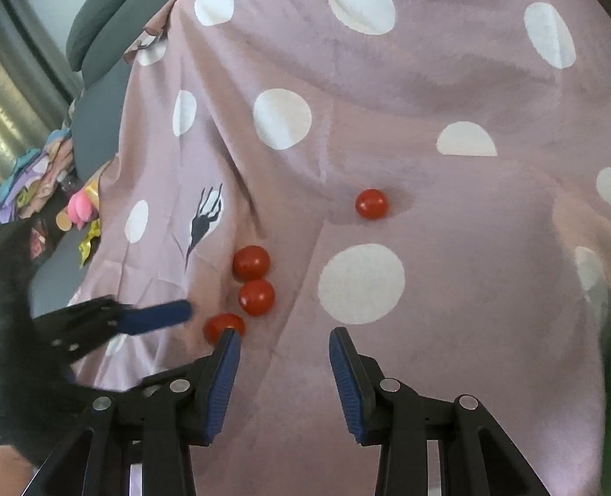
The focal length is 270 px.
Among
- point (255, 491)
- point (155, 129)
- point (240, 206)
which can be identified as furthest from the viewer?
point (155, 129)

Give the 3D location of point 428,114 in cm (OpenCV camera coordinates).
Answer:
(12.9, -14.0, 23.8)

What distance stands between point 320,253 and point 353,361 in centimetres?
14.9

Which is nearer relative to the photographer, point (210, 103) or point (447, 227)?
point (447, 227)

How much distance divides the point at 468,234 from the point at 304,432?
7.22 inches

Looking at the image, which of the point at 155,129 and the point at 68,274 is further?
the point at 68,274

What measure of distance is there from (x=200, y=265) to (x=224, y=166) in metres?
0.11

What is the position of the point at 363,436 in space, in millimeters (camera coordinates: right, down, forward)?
(18, 53, 62)

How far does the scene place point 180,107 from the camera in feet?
1.04

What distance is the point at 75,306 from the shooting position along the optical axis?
0.14 m

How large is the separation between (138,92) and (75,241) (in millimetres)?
436

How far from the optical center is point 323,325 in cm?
19.0

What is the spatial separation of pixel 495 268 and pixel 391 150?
0.482ft

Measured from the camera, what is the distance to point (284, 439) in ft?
0.45

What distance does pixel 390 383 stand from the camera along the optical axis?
77 mm

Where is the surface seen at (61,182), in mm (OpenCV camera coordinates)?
(-731, -215, 554)

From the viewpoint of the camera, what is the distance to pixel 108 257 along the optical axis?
36.2 cm

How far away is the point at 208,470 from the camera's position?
118 mm

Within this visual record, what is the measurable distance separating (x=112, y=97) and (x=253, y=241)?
0.54 metres

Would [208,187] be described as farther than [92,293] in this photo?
No

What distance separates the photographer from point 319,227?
0.828 ft

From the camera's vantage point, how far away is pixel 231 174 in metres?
0.26

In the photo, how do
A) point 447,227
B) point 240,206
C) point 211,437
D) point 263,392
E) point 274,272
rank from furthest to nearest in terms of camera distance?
1. point 240,206
2. point 274,272
3. point 447,227
4. point 263,392
5. point 211,437
